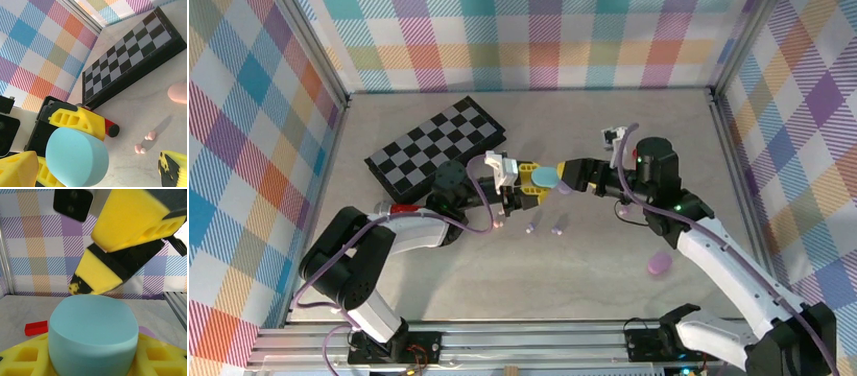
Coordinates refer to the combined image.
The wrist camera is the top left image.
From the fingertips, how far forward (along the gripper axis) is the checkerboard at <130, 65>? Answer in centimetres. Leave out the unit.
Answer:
39.3
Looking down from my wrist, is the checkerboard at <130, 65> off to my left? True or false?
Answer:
false
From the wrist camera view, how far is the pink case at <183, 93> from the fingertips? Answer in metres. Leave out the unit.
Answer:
0.296
